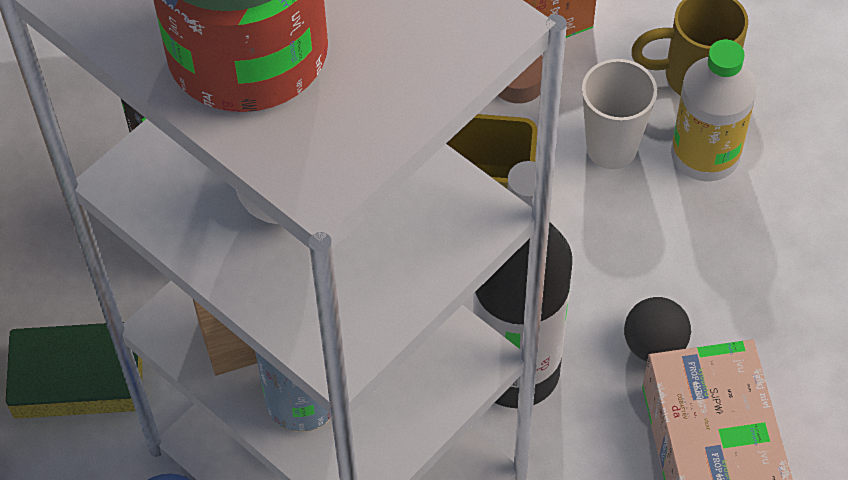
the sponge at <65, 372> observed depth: 1.55 m
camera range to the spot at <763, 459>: 1.47 m
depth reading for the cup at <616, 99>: 1.67 m
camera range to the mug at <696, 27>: 1.73 m
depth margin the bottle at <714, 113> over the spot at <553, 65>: 0.56 m
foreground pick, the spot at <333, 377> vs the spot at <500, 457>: The spot at <333, 377>
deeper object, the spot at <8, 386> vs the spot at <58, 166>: The spot at <8, 386>
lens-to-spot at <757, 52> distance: 1.75 m
